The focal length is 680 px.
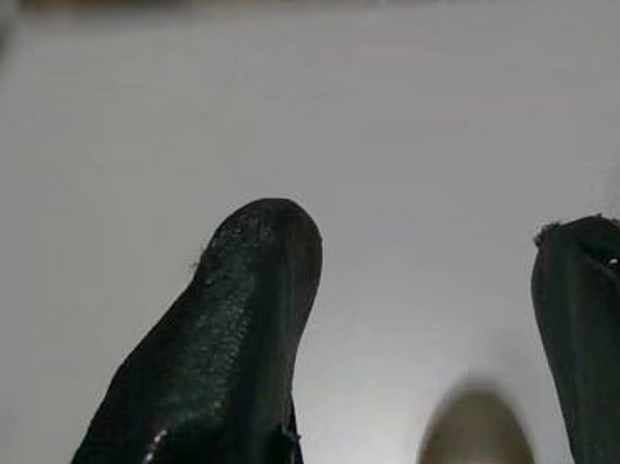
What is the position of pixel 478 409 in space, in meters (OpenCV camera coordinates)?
(0.067, 0.071, 0.271)

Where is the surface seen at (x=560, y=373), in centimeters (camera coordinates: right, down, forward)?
(3.5, 2.0, 9.4)

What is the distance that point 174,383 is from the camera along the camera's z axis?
2.51 inches

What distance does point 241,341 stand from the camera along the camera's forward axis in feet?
0.223

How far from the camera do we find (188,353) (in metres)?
0.067

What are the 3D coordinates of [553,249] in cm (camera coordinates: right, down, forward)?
(3.5, 0.3, 9.5)

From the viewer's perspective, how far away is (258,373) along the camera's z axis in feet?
0.225

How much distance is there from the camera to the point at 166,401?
6.2 cm

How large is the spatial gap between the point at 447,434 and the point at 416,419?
0.013 metres

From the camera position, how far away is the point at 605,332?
75 mm

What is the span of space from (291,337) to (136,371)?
0.076 ft

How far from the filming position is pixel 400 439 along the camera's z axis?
0.872ft

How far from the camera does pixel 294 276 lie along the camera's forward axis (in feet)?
0.291

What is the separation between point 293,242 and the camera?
89mm
